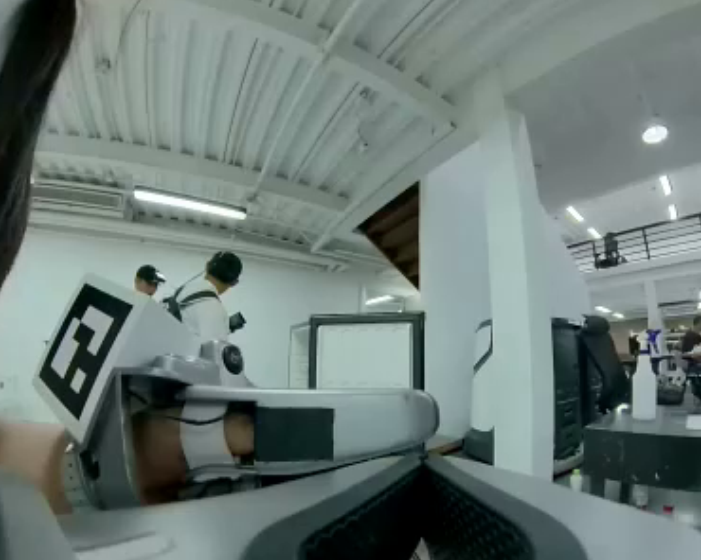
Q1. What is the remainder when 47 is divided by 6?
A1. Five

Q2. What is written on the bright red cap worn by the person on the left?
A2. The cap worn by the person on the left is black, not red.

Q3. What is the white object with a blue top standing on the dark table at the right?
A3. A spray bottle

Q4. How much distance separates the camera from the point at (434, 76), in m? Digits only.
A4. 1.69

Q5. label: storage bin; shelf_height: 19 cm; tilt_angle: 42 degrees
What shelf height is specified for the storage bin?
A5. 19 cm

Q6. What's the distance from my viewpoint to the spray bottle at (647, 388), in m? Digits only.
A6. 0.51

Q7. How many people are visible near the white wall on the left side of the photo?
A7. Two people

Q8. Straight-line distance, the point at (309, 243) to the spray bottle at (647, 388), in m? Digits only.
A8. 4.38

